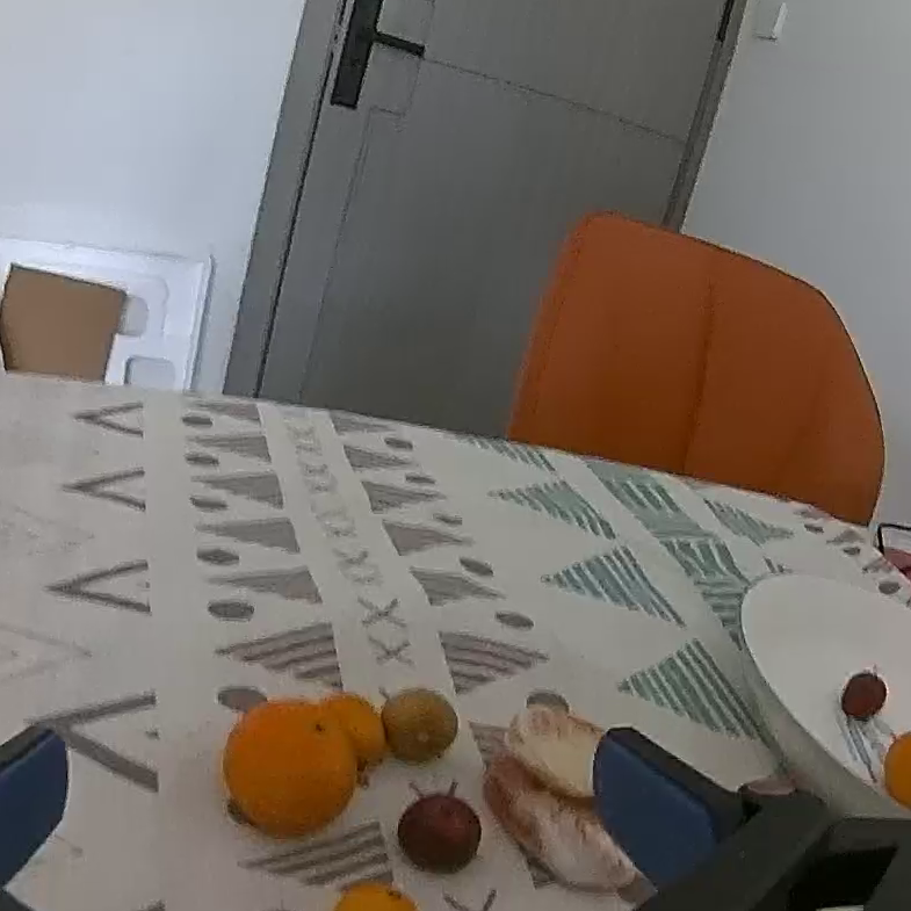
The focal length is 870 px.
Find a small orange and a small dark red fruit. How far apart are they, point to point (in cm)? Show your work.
Small orange: pixel (288, 765), depth ~ 24.3 cm
Small dark red fruit: pixel (436, 833), depth ~ 25.0 cm
Offset in the image plane ~ 5.0 cm
Depth offset = 25.0 - 24.3 = 0.7 cm
Total distance = sqrt(offset in the image plane**2 + depth offset**2) = sqrt(5.0**2 + 0.7**2) = 5.0 cm
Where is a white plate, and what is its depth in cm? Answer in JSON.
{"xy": [810, 635], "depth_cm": 39.7}
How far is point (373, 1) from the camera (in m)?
1.397
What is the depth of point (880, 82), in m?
1.082
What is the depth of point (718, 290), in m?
0.839
